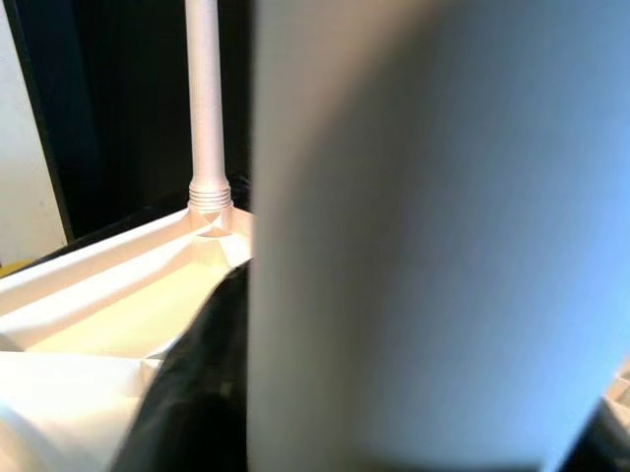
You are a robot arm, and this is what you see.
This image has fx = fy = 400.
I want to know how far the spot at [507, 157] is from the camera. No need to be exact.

2 inches

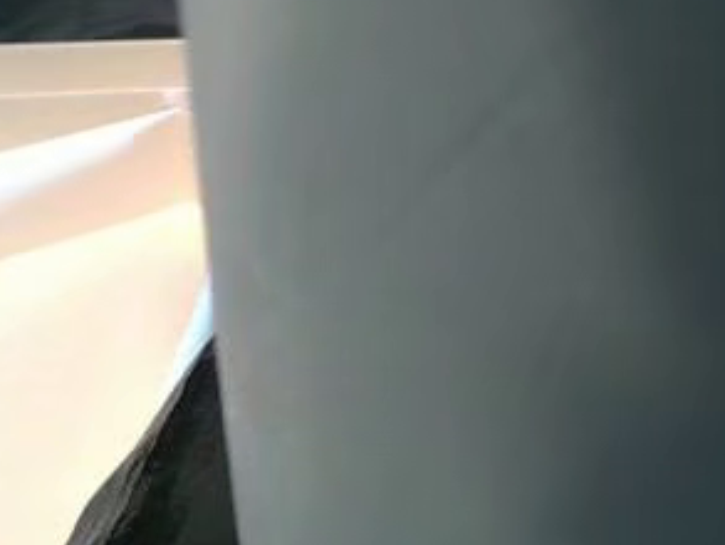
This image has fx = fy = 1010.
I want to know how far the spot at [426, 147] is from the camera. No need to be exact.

2 inches

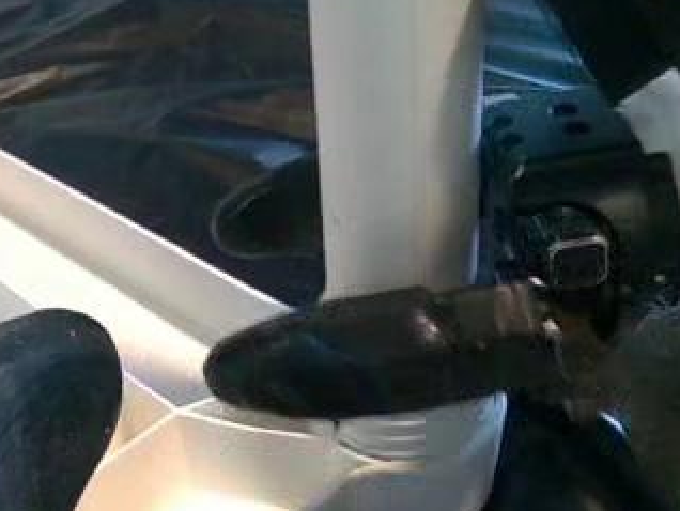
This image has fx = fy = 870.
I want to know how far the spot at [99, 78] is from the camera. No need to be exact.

19 inches

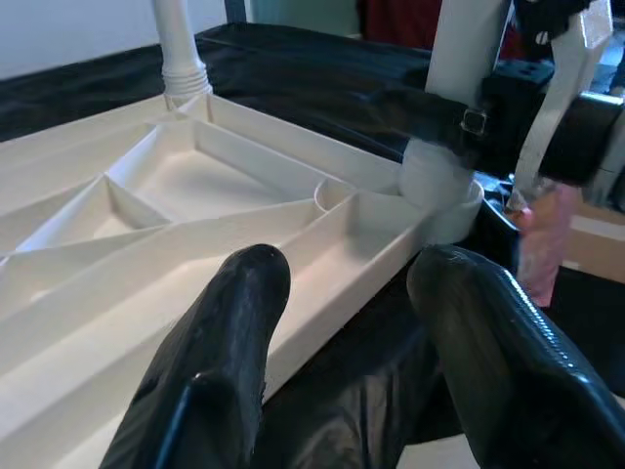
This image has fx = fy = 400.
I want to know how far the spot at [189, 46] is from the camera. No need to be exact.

16 inches

